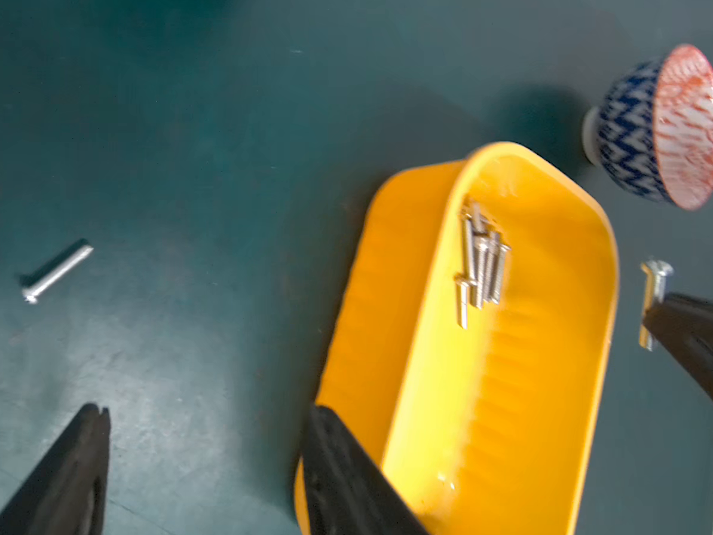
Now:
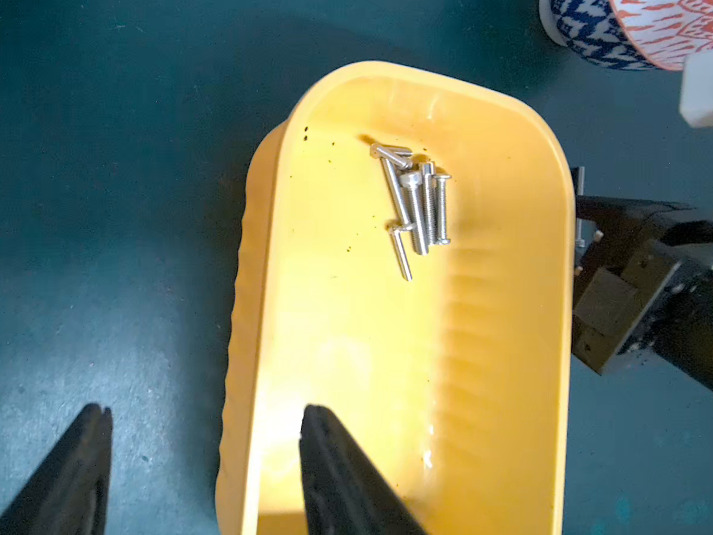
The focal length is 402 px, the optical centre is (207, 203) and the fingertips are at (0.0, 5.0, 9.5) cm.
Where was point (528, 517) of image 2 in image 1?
out of view
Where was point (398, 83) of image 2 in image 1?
[524, 166]
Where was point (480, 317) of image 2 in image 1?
[515, 370]
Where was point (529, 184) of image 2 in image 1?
[581, 271]
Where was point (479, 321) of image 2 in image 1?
[513, 373]
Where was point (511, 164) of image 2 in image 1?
[571, 251]
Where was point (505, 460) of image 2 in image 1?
[524, 492]
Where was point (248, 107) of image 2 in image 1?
[377, 148]
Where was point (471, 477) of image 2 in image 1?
[488, 502]
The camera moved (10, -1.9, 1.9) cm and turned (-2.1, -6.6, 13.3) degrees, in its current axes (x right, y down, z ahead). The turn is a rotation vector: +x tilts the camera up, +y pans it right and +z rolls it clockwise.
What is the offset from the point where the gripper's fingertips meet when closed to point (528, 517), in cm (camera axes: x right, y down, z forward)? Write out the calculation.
In image 1: out of view, so can't triangulate
Depth by eye: about 19.4 cm
Right of the camera: about 15.5 cm
Down from the camera: about 14.3 cm
Offset = (right, down, depth) - fingertips = (15.5, 14.3, 19.4) - (0.0, 5.0, 9.5) = (15.5, 9.3, 9.9) cm
Would closing now pinch that exact spot? no
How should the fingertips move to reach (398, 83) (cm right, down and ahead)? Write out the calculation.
In image 1: (524, 166)
Lens distortion: small
With the camera's turn undone = (524, 166) rotated by (2.1, 6.6, -13.3) degrees = (588, 60)
Disparity in x = 588 - 398 = 190 px
Pixels from centre = 588 - 207 = 381 px
Depth = (focal length * move right - pixels from centre * move ahead) / disparity = (402 * 10 - 381 * 1.9) / 190 = (4020 - 723.9) / 190 = 3296.1 / 190 = 17.3 cm
Right of the camera: about 8.3 cm
Down from the camera: about -4.9 cm
Offset = (right, down, depth) - fingertips = (8.3, -4.9, 17.3) - (0.0, 5.0, 9.5) = (8.3, -9.9, 7.8) cm
Would closing now pinch that exact spot? no
